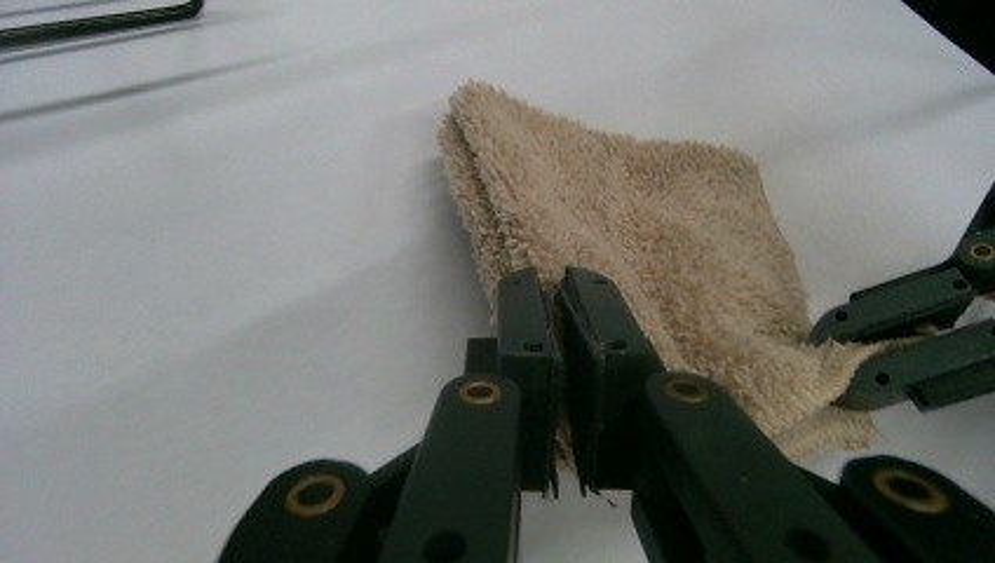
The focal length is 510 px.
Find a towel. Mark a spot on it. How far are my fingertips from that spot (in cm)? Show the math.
Where the fingertips would meet: pixel (541, 315), depth ≈ 11.4 cm
Towel: pixel (637, 209), depth ≈ 17.4 cm
Ahead = object depth − fingertip depth = 17.4 − 11.4 = 6.0 cm
Right of the fingertips ≈ 3.8 cm
Down from the fingertips ≈ -3.2 cm
Distance = √(ahead² + right² + down²) = √(6.0² + 3.8² + (-3.2)²) = 7.8 cm
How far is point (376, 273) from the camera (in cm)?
15.1
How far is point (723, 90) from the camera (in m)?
0.26
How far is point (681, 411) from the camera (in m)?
0.06
